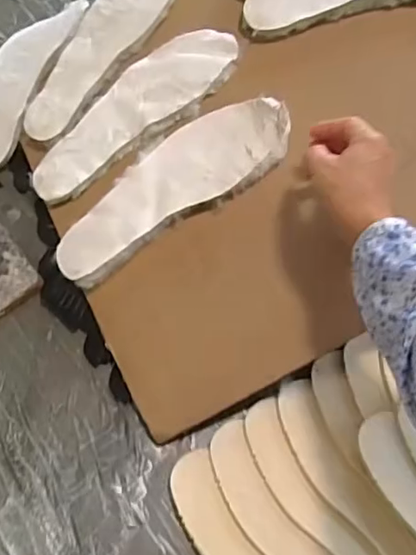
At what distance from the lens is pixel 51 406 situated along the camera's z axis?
53.9 cm

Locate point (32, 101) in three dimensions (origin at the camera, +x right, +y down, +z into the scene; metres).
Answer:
(-0.221, -0.221, 0.670)

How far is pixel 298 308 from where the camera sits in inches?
21.49

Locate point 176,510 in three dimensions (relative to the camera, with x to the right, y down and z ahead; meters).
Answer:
(-0.030, 0.212, 0.492)

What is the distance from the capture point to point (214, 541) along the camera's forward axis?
0.480 m

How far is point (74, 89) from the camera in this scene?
0.662 m

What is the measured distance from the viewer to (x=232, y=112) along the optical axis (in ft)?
1.955

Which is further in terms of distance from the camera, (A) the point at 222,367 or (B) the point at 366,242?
(A) the point at 222,367

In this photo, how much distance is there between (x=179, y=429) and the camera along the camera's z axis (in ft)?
1.718

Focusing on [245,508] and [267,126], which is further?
[267,126]

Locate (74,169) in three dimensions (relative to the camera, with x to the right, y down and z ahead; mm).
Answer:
(-156, -125, 622)

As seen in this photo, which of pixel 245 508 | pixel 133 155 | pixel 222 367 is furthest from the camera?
pixel 133 155

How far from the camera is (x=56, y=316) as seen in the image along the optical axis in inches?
23.07

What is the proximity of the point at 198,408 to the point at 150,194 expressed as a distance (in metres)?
0.229

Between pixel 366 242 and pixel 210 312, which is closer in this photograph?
pixel 366 242

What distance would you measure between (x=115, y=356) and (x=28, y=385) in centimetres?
9.7

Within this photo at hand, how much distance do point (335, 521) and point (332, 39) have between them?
0.490 m

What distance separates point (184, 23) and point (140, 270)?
314 millimetres

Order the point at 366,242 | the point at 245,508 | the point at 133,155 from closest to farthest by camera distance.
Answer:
the point at 366,242 < the point at 245,508 < the point at 133,155

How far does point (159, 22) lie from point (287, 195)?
287 mm

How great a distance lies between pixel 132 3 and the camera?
68.3 centimetres

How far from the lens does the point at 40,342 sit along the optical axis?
0.572 metres

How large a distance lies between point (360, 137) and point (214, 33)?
0.258 metres
